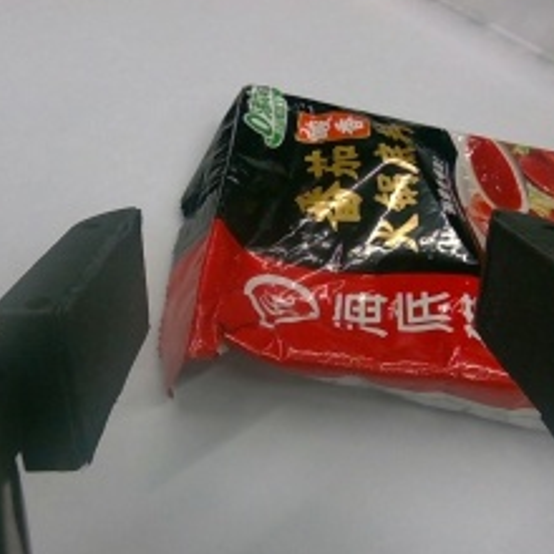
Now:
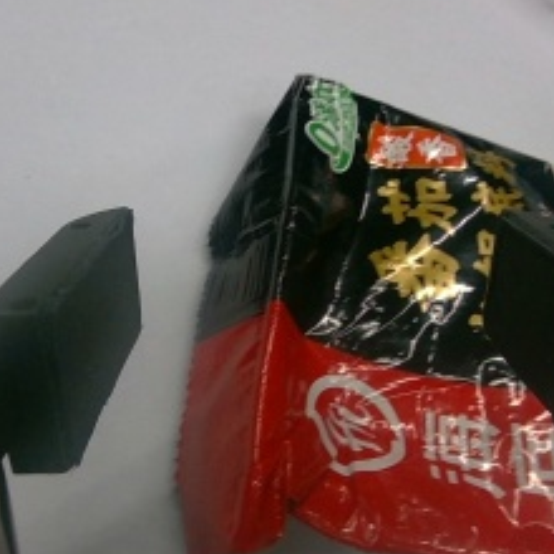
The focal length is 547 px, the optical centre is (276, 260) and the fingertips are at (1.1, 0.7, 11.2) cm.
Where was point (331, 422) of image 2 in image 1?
[264, 302]
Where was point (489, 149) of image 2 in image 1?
[393, 122]
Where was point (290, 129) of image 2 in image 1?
[235, 121]
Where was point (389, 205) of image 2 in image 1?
[312, 166]
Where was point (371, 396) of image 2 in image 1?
[294, 286]
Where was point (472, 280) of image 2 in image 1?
[373, 209]
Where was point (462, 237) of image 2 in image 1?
[366, 181]
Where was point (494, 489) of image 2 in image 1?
[380, 332]
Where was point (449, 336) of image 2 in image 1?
[355, 245]
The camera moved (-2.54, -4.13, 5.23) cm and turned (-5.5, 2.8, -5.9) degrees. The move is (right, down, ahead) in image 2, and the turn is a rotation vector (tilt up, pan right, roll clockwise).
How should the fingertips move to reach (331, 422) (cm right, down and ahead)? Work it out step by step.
Same point in image 1: (264, 302)
Lens distortion: small
Corrected for the turn = (264, 302) rotated by (5.5, -2.8, 5.9) degrees = (236, 247)
Disparity in y = 247 − 422 = -175 px
Pixels from centre = 247 − 260 = -13 px
Depth = (focal length × move down − pixels from centre × move ahead) / disparity = (547 × (-4.13) − (-13) × 5.23) / (-175) = (-2259.11 − (-67.99)) / (-175) = -2191.12 / (-175) = 12.5 cm
Right of the camera = (x − centre x) × depth / focal length = (331 − 276) × 12.5 / 547 = 1.3 cm
Down from the camera = (y − centre y) × depth / focal length = (422 − 260) × 12.5 / 547 = 3.7 cm
Offset = (right, down, depth) − fingertips = (1.3, 3.7, 12.5) − (1.1, 0.7, 11.2) = (0.2, 3.0, 1.3) cm
Would closing now pinch that exact spot? no
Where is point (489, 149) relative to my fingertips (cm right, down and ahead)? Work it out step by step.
Same point in image 1: (393, 122)
Lens distortion: small
Corrected for the turn = (393, 122) rotated by (5.5, -2.8, 5.9) degrees = (385, 78)
Disparity in x = 385 − 489 = -104 px
Pixels from centre = 385 − 276 = 109 px
Depth = (focal length × move right − pixels from centre × move ahead) / disparity = (547 × (-2.54) − 109 × 5.23) / (-104) = (-1389.38 − 570.07) / (-104) = -1959.45 / (-104) = 18.8 cm
Right of the camera = (x − centre x) × depth / focal length = (489 − 276) × 18.8 / 547 = 7.3 cm
Down from the camera = (y − centre y) × depth / focal length = (149 − 260) × 18.8 / 547 = -3.8 cm
Offset = (right, down, depth) − fingertips = (7.3, -3.8, 18.8) − (1.1, 0.7, 11.2) = (6.2, -4.5, 7.6) cm
Would closing now pinch that exact spot? no
